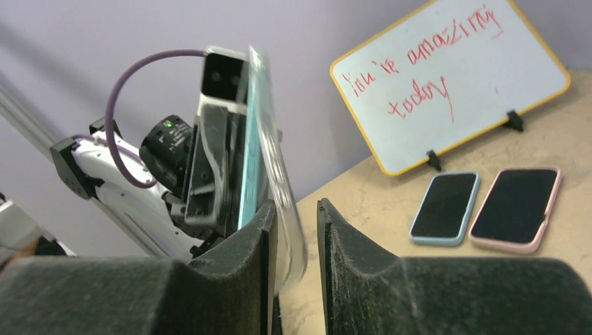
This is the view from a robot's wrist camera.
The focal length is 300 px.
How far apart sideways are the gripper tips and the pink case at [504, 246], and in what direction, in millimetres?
My estimate is 245 mm right.
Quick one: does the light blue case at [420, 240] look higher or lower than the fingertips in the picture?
In the picture, the light blue case at [420, 240] appears lower than the fingertips.
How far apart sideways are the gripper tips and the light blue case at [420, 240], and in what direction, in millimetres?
My estimate is 175 mm right.
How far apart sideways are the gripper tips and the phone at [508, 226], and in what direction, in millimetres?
My estimate is 262 mm right.
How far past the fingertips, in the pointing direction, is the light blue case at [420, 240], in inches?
Something like 4.6 in.
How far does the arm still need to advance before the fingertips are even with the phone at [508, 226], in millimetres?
Estimated 101 mm.
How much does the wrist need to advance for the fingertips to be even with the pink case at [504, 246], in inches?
Roughly 2.9 in ahead of the tips.
